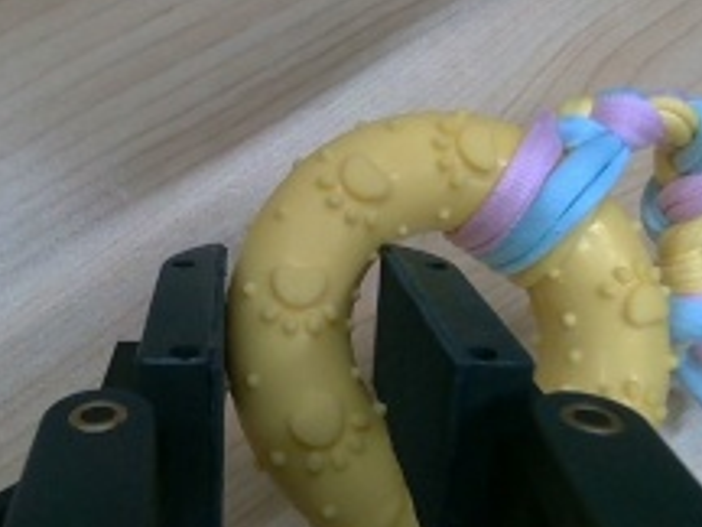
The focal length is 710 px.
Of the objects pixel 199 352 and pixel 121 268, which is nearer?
pixel 199 352

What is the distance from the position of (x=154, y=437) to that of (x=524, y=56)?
150 mm

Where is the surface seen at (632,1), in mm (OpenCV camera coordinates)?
(71, -67, 195)

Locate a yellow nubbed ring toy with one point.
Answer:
(310,362)

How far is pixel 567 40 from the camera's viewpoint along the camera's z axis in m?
0.19

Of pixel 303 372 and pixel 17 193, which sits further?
pixel 17 193

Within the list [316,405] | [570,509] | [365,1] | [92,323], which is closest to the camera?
[570,509]

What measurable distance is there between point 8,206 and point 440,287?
107mm

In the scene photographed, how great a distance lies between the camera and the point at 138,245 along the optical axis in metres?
0.15

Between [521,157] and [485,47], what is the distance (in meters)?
0.09

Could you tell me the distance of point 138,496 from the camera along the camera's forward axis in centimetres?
5.9

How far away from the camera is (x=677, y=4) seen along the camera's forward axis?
197 mm

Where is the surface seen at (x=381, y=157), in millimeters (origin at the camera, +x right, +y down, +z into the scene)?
(4, -15, 102)

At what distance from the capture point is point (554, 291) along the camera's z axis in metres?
0.11

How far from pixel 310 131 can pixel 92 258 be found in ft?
0.20

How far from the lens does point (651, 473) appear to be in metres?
0.07

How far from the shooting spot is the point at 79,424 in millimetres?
67

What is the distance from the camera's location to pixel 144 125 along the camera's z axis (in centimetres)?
16.2
